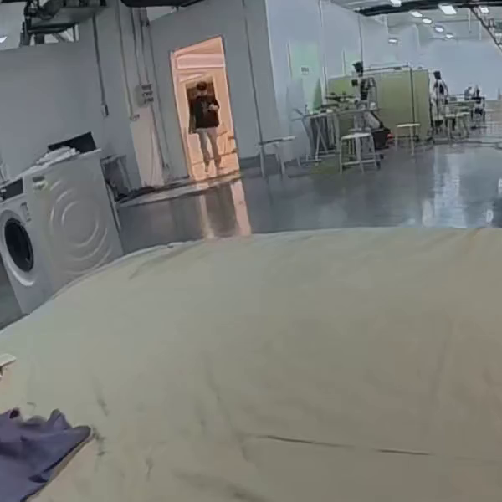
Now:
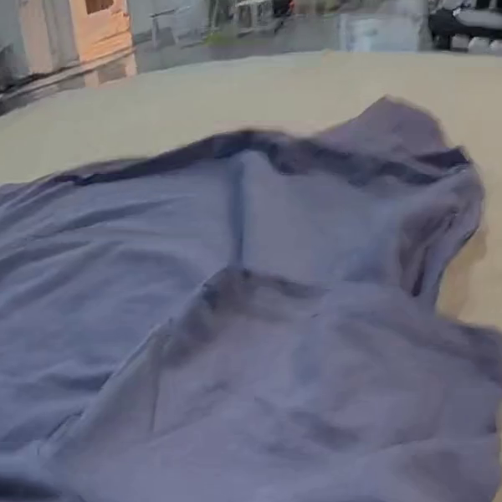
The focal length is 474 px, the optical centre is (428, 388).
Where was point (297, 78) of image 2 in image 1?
[462, 266]
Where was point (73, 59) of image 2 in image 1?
[183, 177]
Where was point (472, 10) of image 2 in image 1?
out of view
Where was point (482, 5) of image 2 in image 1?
out of view
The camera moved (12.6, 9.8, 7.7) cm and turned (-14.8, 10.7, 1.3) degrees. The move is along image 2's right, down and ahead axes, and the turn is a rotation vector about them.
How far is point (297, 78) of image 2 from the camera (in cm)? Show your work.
Same point in image 1: (462, 266)
Lens distortion: too large to triangulate
Estimated depth ≈ 67.4 cm
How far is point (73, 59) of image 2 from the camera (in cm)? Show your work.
Same point in image 1: (183, 177)
Lens distortion: too large to triangulate
Estimated depth ≈ 460.9 cm
